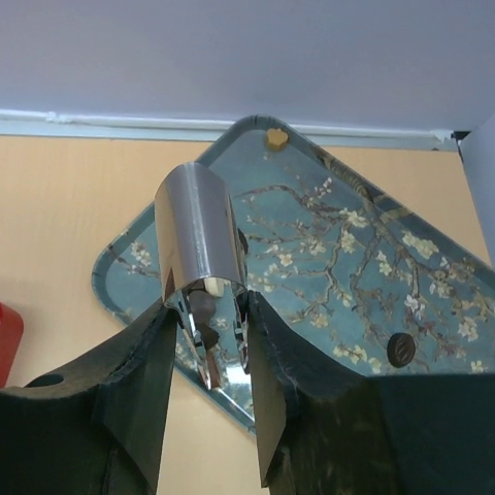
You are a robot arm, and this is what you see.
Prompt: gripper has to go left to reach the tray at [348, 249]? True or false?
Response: False

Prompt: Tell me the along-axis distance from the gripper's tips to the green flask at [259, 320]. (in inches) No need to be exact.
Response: Not in frame

